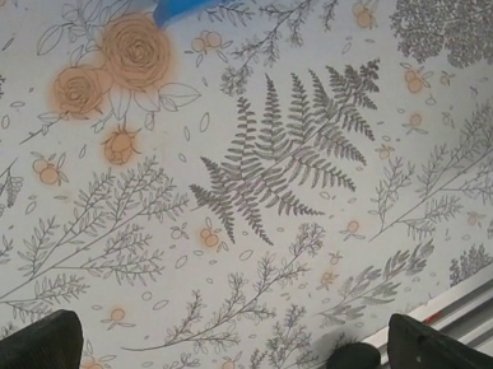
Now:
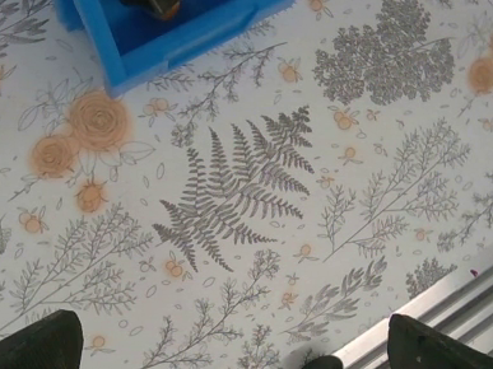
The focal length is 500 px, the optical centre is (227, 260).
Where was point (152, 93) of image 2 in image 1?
[203, 24]
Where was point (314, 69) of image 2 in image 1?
[391, 15]
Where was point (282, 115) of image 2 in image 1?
[349, 68]
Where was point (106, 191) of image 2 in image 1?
[139, 141]
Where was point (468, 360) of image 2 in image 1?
on the gripper
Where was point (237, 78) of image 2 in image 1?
[305, 16]
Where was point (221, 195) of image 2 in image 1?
[270, 157]
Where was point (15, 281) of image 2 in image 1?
[25, 241]
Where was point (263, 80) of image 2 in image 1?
[333, 23]
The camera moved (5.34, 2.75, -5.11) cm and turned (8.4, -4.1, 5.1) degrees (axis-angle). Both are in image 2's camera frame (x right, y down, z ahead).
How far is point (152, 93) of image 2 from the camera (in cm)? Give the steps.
Match in image 1: (203, 24)
Lens distortion: small
Corrected for the turn = (203, 24) rotated by (-8.4, 4.1, -5.1) degrees = (223, 110)
Parallax in x = 223 - 152 = 71 px
Pixels from centre = 223 - 227 = -4 px
Depth = (focal length * move right - pixels from centre * move ahead) / parallax = (500 * 5.34 - (-4) * (-5.11)) / 71 = (2670 - 20.44) / 71 = 2649.56 / 71 = 37.3 cm
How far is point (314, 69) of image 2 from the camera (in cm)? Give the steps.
Match in image 1: (391, 15)
Lens distortion: small
Corrected for the turn = (391, 15) rotated by (-8.4, 4.1, -5.1) degrees = (402, 81)
Parallax in x = 402 - 314 = 88 px
Pixels from centre = 402 - 227 = 175 px
Depth = (focal length * move right - pixels from centre * move ahead) / parallax = (500 * 5.34 - 175 * (-5.11)) / 88 = (2670 - (-894.25)) / 88 = 3564.25 / 88 = 40.5 cm
